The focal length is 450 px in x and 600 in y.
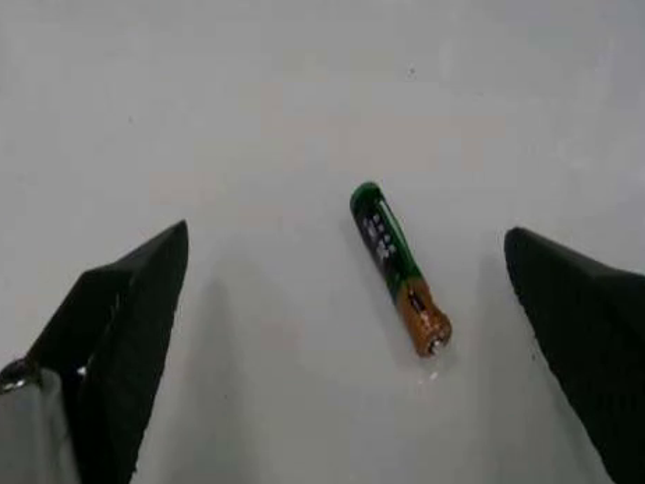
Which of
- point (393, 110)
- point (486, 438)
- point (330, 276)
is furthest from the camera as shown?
point (393, 110)

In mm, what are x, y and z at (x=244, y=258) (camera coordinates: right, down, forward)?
(-24, 4, 139)

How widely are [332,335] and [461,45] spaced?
0.11 m

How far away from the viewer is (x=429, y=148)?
0.16m

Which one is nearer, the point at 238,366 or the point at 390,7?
the point at 238,366

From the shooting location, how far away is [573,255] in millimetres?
108

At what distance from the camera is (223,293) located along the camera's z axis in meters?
0.13

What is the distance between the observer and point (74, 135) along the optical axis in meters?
0.17

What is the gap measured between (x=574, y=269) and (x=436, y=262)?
3.9 cm

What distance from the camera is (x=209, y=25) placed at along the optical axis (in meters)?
0.21

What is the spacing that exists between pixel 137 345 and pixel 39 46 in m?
0.18

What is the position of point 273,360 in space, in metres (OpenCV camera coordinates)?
(-0.013, 0.024, 0.121)

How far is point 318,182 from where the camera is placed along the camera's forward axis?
15.3 centimetres

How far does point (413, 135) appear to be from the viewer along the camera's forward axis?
0.16m

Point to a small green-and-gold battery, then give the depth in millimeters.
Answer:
(400, 269), 124 millimeters

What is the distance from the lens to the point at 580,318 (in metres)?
0.10

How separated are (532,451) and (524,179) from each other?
0.07 metres

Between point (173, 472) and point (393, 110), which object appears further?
point (393, 110)
